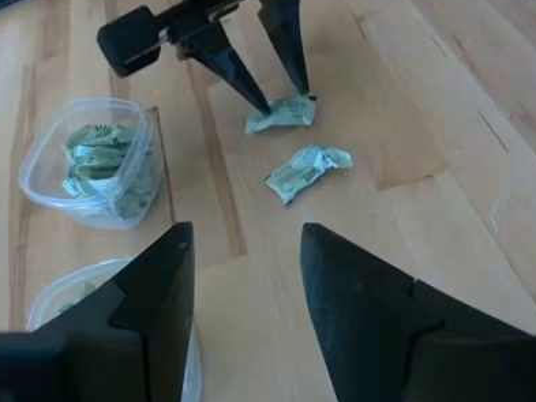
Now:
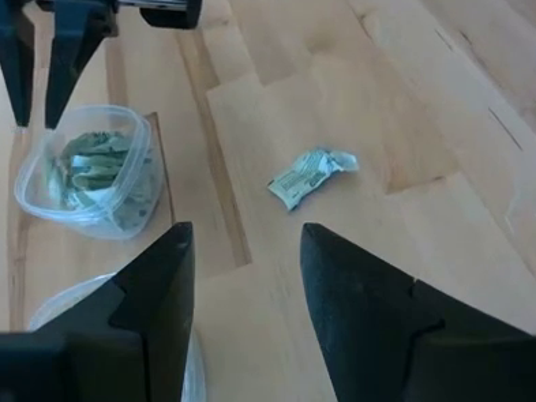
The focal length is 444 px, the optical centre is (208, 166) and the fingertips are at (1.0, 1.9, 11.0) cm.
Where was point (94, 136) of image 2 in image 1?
[96, 129]
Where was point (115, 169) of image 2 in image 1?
[117, 160]
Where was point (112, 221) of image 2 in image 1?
[113, 210]
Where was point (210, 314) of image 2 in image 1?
[207, 307]
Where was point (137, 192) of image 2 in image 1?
[137, 184]
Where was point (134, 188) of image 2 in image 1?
[135, 180]
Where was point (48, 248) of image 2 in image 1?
[49, 236]
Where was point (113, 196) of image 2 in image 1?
[115, 187]
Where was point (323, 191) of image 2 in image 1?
[317, 186]
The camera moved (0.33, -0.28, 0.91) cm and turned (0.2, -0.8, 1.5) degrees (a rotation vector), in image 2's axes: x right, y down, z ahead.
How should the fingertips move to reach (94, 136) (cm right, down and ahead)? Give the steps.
Same point in image 1: (96, 129)
Lens distortion: small
With the camera's turn undone = (96, 129) rotated by (-0.2, 0.8, -1.5) degrees = (102, 134)
Disparity in x = 102 - 94 = 8 px, too small to triangulate
Estimated depth ≈ 30.0 cm
Right of the camera = (x - centre x) · depth / focal length = (94 - 208) · 30.0 / 444 = -7.7 cm
Down from the camera = (y - centre y) · depth / focal length = (136 - 166) · 30.0 / 444 = -2.0 cm
From the fingertips = (right, down, depth) - fingertips = (-7.7, -2.0, 30.0) - (1.0, 1.9, 11.0) = (-8.7, -3.9, 19.0) cm
Between the fingers? no
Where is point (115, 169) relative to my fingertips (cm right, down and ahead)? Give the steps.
Same point in image 1: (117, 160)
Lens distortion: small
With the camera's turn undone = (117, 160) rotated by (-0.2, 0.8, -1.5) degrees = (123, 164)
Disparity in x = 123 - 115 = 8 px, too small to triangulate
Estimated depth ≈ 27.9 cm
Right of the camera = (x - centre x) · depth / focal length = (115 - 208) · 27.9 / 444 = -5.8 cm
Down from the camera = (y - centre y) · depth / focal length = (169 - 166) · 27.9 / 444 = 0.2 cm
From the fingertips = (right, down, depth) - fingertips = (-5.8, 0.2, 27.9) - (1.0, 1.9, 11.0) = (-6.8, -1.7, 16.9) cm
Between the fingers? no
